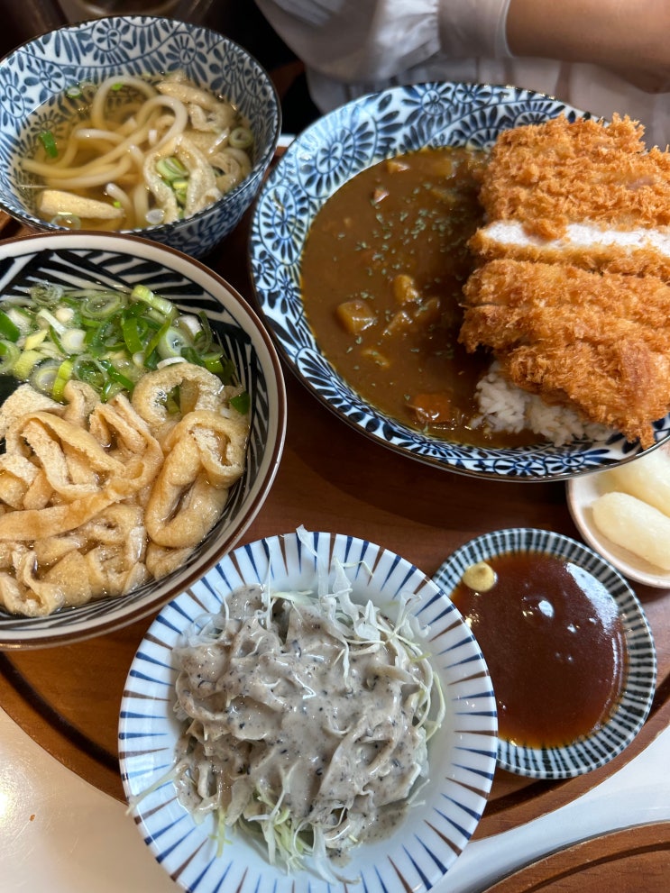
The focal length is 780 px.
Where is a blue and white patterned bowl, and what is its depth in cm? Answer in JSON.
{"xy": [635, 642], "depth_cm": 28.0}
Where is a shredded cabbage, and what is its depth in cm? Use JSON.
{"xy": [305, 720], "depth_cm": 22.8}
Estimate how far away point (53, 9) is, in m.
0.426
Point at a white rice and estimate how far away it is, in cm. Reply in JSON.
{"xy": [528, 413], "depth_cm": 31.7}
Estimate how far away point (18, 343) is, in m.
0.271
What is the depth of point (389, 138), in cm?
37.8
